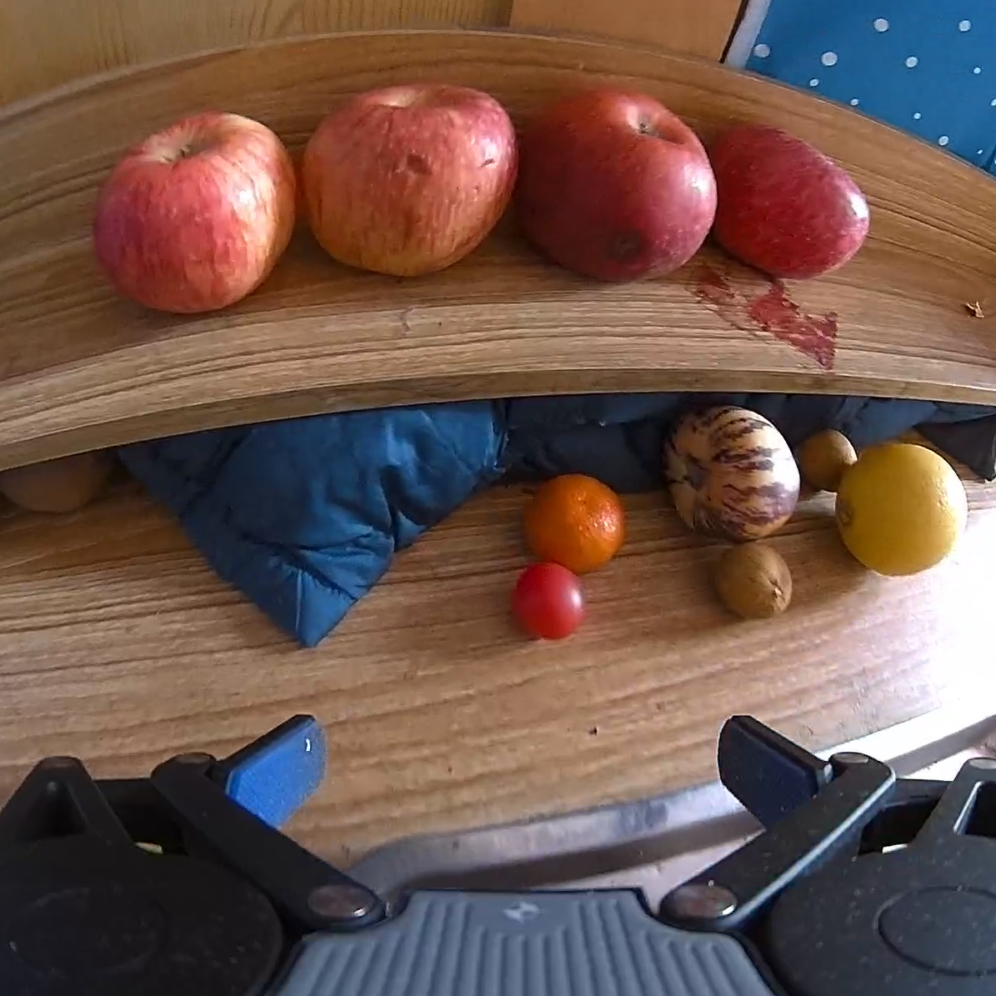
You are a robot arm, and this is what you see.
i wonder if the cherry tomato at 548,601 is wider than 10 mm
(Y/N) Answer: Y
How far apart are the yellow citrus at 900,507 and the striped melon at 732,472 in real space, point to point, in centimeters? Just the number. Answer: 7.6
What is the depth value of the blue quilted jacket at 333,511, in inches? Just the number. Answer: 7.1
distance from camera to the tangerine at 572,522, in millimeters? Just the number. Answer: 197
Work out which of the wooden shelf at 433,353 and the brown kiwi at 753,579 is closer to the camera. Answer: wooden shelf
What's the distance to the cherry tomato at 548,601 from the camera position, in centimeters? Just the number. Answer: 19.1
